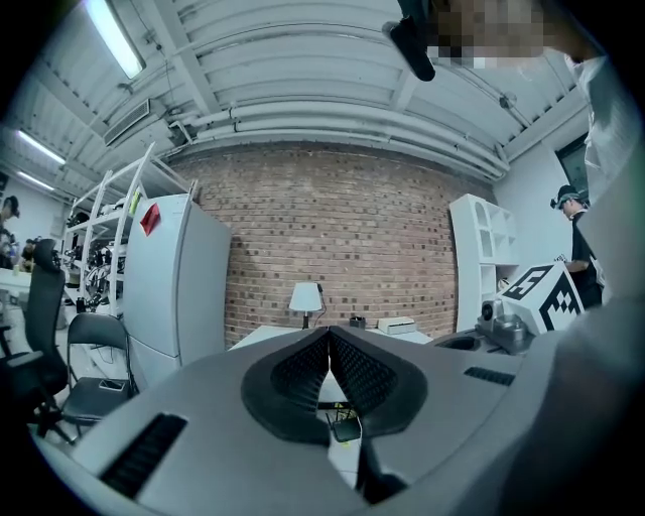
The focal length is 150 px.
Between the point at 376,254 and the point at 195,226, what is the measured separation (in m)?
1.275

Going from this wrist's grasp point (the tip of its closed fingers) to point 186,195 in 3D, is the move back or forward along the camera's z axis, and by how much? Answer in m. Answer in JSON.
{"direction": "forward", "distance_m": 0.490}

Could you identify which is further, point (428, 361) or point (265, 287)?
point (265, 287)

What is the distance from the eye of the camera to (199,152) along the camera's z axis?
1.294 m

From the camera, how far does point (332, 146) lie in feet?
4.491

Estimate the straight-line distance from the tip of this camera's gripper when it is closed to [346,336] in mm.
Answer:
23

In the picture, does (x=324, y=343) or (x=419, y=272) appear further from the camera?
(x=419, y=272)

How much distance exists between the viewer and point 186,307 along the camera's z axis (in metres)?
0.631

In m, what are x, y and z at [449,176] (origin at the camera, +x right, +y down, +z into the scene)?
(1.554, -0.958, 1.427)

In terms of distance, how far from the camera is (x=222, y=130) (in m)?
1.061

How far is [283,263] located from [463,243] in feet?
5.328

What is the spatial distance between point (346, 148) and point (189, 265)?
5.433 feet

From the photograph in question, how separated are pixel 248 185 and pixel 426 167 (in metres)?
1.921

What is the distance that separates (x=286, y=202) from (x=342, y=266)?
0.716m

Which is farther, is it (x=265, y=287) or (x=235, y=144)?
(x=235, y=144)

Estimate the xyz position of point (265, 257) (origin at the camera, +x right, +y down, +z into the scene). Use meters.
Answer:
(-0.457, 0.021, 1.167)

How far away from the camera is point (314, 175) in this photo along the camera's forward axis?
130.0 cm

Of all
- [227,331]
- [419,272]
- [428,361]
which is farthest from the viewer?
[419,272]

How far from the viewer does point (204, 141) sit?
113.1 cm

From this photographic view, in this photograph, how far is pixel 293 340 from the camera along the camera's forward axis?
0.270 feet

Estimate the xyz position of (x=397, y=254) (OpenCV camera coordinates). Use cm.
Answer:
(63.8, -0.3, 123.0)

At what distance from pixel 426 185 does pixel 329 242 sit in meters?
1.249

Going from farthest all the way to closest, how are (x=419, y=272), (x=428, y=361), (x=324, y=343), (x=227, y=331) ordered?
(x=419, y=272) > (x=227, y=331) > (x=324, y=343) > (x=428, y=361)

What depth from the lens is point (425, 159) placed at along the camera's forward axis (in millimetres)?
1436

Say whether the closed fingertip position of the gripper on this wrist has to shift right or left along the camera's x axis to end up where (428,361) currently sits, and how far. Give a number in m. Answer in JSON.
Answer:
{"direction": "right", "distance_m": 0.038}

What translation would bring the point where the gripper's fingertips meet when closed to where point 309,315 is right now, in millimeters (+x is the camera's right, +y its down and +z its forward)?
(-109, 416, 1008)

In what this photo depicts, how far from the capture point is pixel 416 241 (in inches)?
49.57
